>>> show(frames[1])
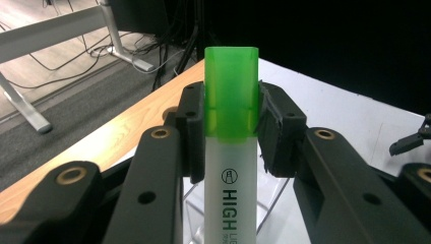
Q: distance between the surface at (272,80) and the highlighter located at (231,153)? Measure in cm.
about 39.3 centimetres

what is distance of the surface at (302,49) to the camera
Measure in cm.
about 108.7 centimetres

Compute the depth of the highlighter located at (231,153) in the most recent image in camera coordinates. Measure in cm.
about 10.6 centimetres

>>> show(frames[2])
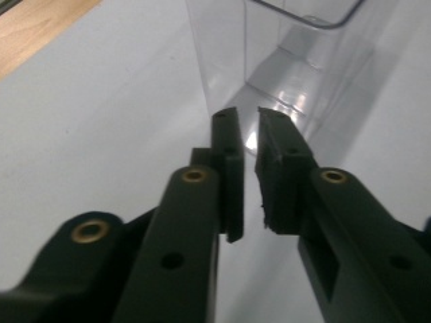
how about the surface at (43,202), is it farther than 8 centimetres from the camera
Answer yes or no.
yes

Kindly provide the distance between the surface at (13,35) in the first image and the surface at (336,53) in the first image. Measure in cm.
about 164.9 centimetres

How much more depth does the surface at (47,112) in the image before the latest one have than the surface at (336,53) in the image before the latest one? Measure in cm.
about 28.2 centimetres

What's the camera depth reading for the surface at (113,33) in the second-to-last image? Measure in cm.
about 159.3 centimetres

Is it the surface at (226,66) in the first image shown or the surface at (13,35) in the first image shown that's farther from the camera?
the surface at (13,35) in the first image shown

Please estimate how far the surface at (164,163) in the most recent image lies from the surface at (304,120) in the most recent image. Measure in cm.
about 9.2 centimetres

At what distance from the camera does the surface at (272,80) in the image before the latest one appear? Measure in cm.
about 46.7 centimetres

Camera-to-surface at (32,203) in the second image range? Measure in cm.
about 17.6 centimetres

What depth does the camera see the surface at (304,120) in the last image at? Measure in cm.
about 18.4 centimetres

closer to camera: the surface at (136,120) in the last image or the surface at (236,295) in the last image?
the surface at (236,295) in the last image

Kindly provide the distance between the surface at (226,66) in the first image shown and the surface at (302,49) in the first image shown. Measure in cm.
about 112.6 centimetres

